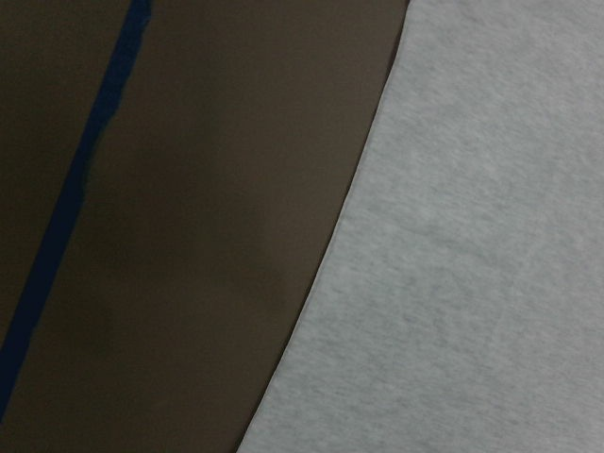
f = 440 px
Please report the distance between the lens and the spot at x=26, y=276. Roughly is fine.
19 centimetres.
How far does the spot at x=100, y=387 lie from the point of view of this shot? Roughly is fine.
20 centimetres.
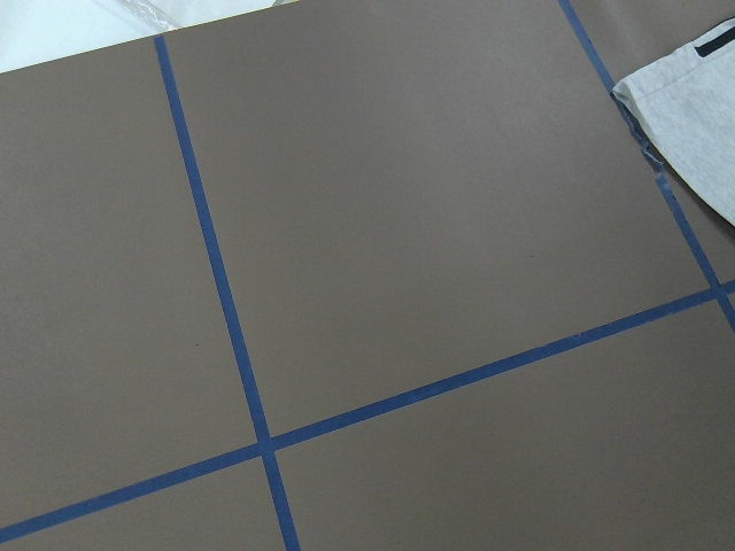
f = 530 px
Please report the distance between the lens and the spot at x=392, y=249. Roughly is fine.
46 centimetres.
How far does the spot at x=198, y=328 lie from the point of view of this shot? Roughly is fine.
44 centimetres.
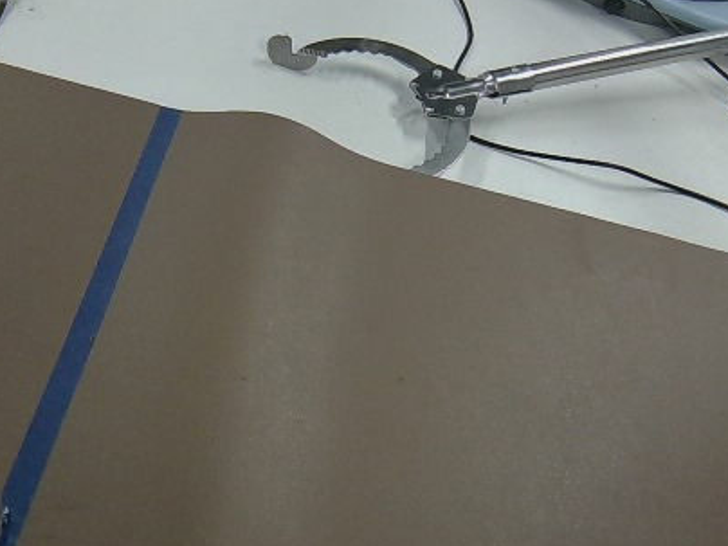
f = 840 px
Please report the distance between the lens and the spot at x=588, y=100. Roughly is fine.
65 centimetres.
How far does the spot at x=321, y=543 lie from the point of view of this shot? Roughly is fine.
28 centimetres.
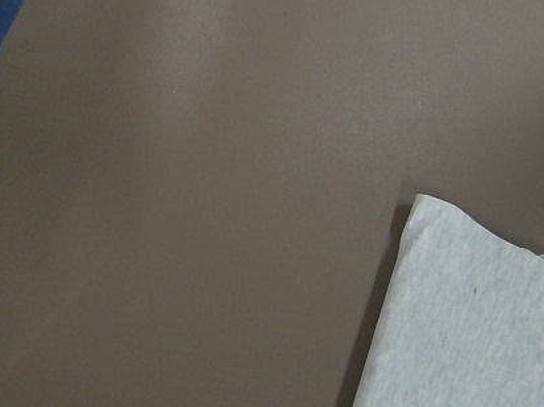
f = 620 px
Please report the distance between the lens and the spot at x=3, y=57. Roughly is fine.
27 centimetres.
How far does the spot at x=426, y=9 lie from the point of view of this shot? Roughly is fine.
36 centimetres.
